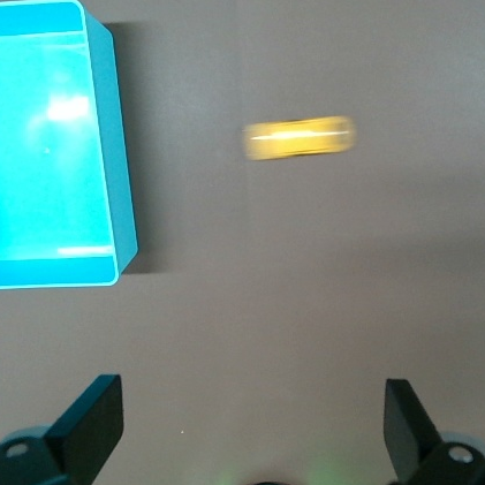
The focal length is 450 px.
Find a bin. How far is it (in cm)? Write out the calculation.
Position in the image: (114, 127)
Opposite edges: (11, 1), (27, 287)
Size in pixels = sqrt((27 - 11)**2 + (287 - 1)**2) = 286 px
Actual size ~ 32.4 cm
Distance from the camera = focal length * actual size / size in pixels = 450 * 32.4 / 286 = 51.0 cm
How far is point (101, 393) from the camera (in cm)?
13.4
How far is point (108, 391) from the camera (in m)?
0.138
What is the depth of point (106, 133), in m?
0.532
